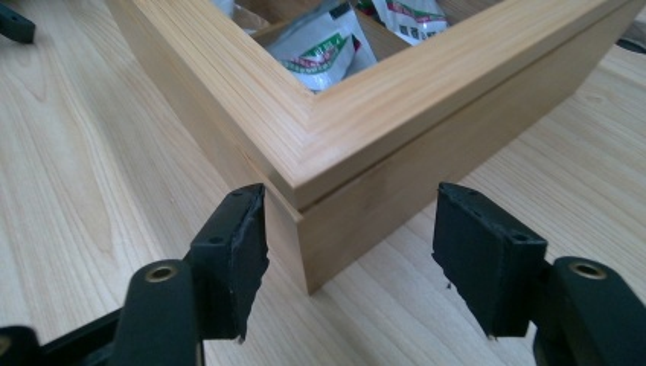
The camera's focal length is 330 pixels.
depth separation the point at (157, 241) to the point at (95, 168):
2.6 cm
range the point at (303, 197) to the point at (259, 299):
8.7 cm
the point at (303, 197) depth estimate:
8.5 cm
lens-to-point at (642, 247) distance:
16.4 cm
